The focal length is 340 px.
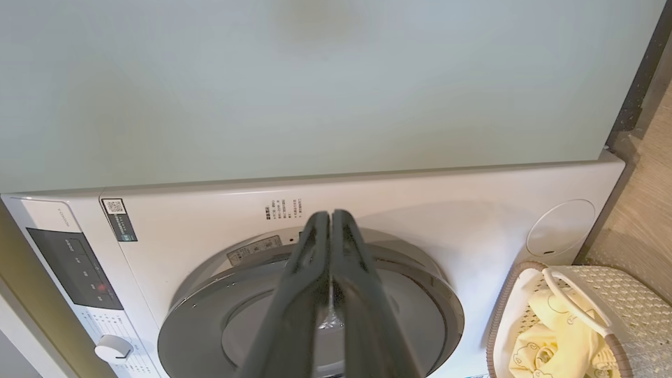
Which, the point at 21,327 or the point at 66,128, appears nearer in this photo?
the point at 66,128

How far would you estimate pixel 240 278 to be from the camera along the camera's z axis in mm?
438

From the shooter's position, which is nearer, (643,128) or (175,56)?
(175,56)

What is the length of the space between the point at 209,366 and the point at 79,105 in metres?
0.435

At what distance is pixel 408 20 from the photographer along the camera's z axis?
35.0 centimetres

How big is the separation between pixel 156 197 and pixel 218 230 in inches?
3.34

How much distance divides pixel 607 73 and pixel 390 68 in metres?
0.273

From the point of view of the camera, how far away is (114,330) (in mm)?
535

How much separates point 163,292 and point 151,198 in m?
0.169

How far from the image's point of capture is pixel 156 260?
461 millimetres

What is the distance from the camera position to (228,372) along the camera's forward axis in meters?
0.582

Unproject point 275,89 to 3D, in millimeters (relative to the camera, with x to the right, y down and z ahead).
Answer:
(-65, -106, 365)

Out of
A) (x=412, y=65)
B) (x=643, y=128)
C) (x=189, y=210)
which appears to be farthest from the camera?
(x=643, y=128)

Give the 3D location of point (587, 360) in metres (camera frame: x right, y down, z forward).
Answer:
(0.355, 0.244, 0.468)

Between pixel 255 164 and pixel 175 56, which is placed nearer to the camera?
pixel 175 56

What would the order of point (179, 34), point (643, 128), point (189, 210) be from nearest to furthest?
point (179, 34), point (189, 210), point (643, 128)

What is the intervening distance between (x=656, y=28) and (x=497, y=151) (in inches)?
9.02

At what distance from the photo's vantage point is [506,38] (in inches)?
14.70

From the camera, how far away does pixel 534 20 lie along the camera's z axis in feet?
1.207

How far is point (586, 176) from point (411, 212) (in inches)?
10.40

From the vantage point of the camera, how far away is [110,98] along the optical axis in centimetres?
34.5

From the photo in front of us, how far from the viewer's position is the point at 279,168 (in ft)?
1.357

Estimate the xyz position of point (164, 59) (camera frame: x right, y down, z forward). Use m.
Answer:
(-0.168, -0.127, 0.335)
